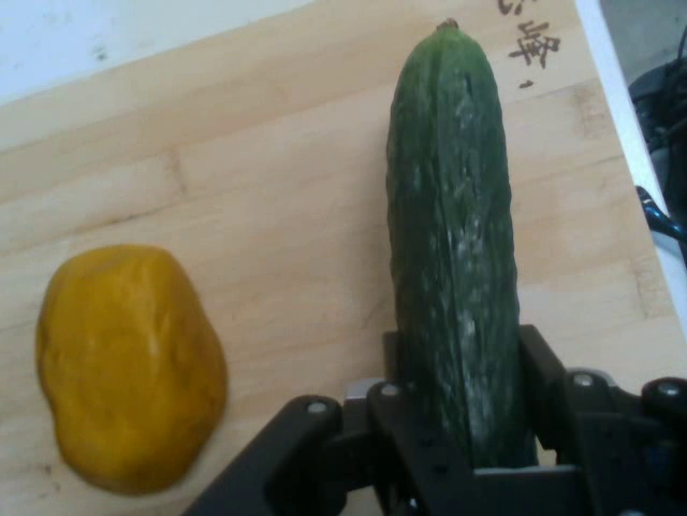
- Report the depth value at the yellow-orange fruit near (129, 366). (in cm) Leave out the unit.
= 22.4
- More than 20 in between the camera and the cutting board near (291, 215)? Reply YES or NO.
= NO
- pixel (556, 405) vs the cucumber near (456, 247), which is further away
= cucumber near (456, 247)
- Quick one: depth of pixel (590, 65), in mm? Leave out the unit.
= 263
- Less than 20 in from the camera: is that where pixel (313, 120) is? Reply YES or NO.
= YES
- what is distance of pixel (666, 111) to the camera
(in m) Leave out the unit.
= 0.718
